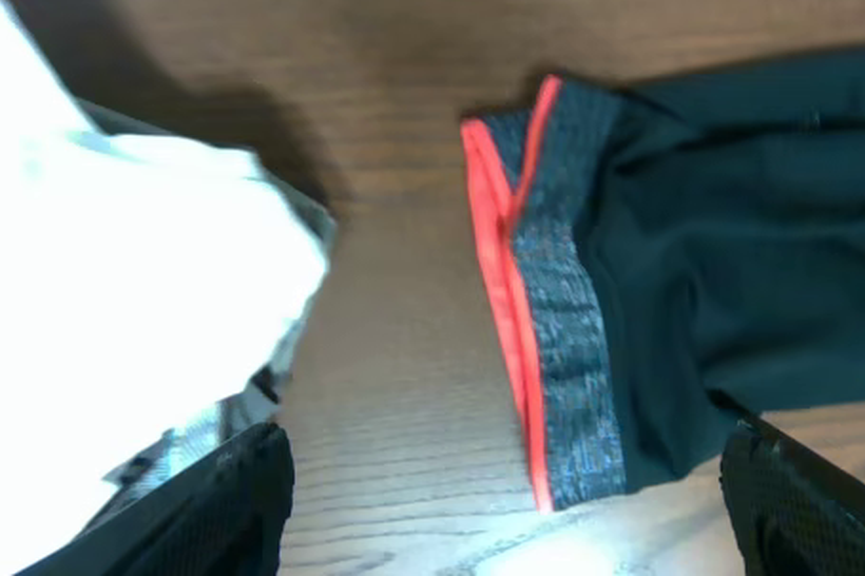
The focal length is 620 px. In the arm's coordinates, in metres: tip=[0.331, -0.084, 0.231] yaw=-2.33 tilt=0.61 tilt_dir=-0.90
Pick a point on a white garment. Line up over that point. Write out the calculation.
White garment: pixel (111, 259)
Spot straight below the gripper: (462, 361)
Error right in the image ≈ -0.130 m
Error up in the image ≈ 0.042 m
Image right, in the arm's axes = (cos(yaw), sin(yaw)) = (cos(-2.33), sin(-2.33)) = (-0.688, -0.725)
Image up, in the arm's axes = (-sin(yaw), cos(yaw)) = (0.725, -0.688)
Move = error right · image right + error up · image up = -0.130 · (-0.688, -0.725) + 0.042 · (0.725, -0.688) = (0.120, 0.065) m
Target = tip + move = (0.331, -0.084) + (0.120, 0.065) = (0.451, -0.019) m
Length of the move = √(0.120² + 0.065²) = 0.136 m
Lined up before the move (within 0.02 m)? 0.136 ≥ 0.02, so no
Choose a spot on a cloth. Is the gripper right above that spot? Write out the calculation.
Cloth: pixel (803, 230)
Spot straight below the gripper: (462, 361)
Error right in the image ≈ 0.187 m
Error up in the image ≈ 0.073 m
Image right, in the arm's axes = (cos(yaw), sin(yaw)) = (cos(-2.33), sin(-2.33)) = (-0.688, -0.725)
Image up, in the arm's axes = (-sin(yaw), cos(yaw)) = (0.725, -0.688)
Move = error right · image right + error up · image up = 0.187 · (-0.688, -0.725) + 0.073 · (0.725, -0.688) = (-0.076, -0.186) m
Target = tip + move = (0.331, -0.084) + (-0.076, -0.186) = (0.255, -0.270) m
Length of the move = √((-0.076)² + (-0.186)²) = 0.201 m
Lined up (within 0.02 m)? 0.201 ≥ 0.02, so no
